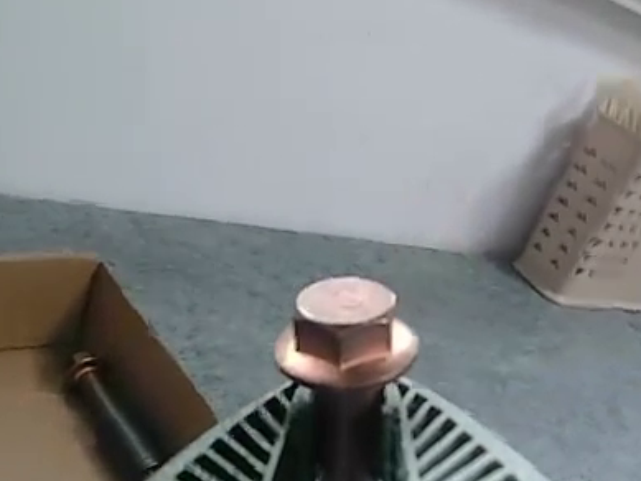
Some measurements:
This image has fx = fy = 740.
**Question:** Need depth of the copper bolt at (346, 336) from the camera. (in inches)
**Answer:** 4.2 inches

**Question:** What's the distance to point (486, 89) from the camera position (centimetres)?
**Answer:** 55.3 centimetres

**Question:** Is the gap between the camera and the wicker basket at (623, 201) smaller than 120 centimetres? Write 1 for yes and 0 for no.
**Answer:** 1

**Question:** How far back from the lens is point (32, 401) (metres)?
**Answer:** 0.325 metres

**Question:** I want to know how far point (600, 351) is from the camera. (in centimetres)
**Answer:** 58.6 centimetres

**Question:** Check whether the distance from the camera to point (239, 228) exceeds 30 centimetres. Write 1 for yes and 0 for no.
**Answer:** 1

